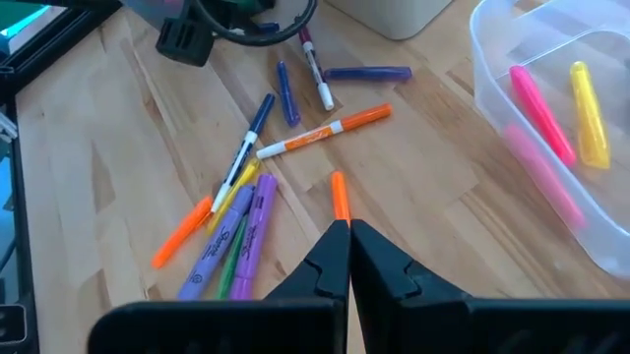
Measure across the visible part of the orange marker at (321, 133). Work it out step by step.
True size ≈ 13.7 cm
Opposite edges: (257, 156), (391, 108)
Size in pixels = √((391 - 257)² + (156 - 108)²) = 142 px
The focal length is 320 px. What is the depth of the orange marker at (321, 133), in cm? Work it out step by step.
Depth = focal length · true size / size in pixels = 320 · 13.7 / 142 = 30.9 cm
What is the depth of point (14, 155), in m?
0.478
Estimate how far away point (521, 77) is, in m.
0.253
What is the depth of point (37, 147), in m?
0.467
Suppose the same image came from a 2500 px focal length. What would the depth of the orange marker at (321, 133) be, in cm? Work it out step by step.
Depth = focal length · true size / size in pixels = 2500 · 13.7 / 142 = 241.2 cm
